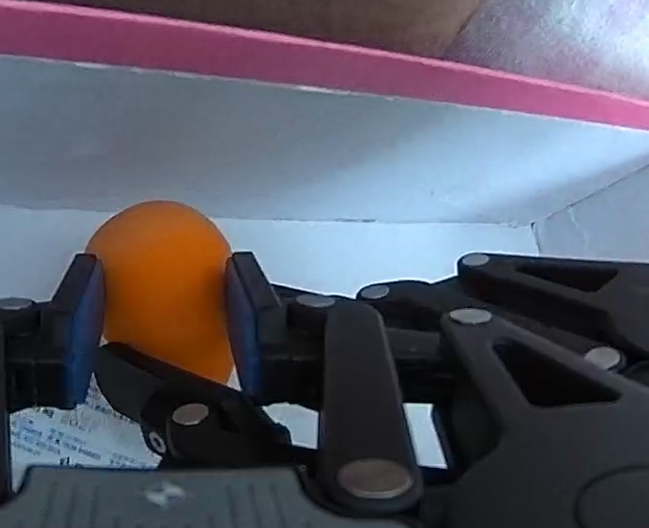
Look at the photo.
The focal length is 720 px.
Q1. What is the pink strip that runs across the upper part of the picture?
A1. The rim of a box.

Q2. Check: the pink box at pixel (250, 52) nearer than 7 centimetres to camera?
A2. no

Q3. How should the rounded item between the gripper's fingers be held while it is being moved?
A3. Gently but securely, by its sides.

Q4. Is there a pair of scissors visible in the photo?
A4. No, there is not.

